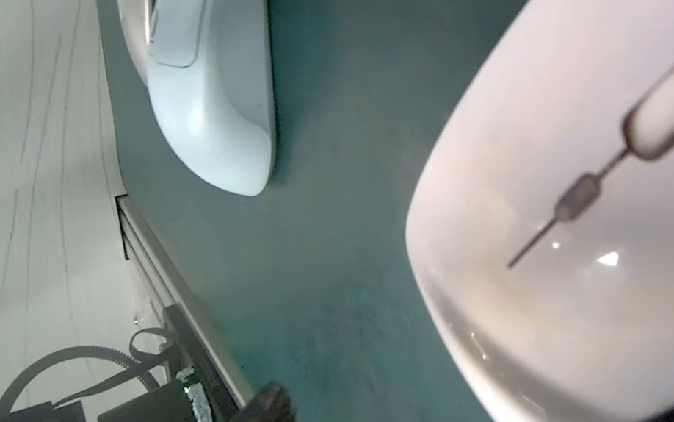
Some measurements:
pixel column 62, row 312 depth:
65.8 centimeters
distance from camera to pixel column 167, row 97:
20.5 centimeters
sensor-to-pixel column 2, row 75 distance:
54.5 centimeters
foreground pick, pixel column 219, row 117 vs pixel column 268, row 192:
Pixel column 219, row 117
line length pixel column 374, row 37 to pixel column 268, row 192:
11.5 centimeters
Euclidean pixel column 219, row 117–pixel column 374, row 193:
6.8 centimeters
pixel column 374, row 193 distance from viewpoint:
16.9 centimeters
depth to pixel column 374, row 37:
15.0 centimeters
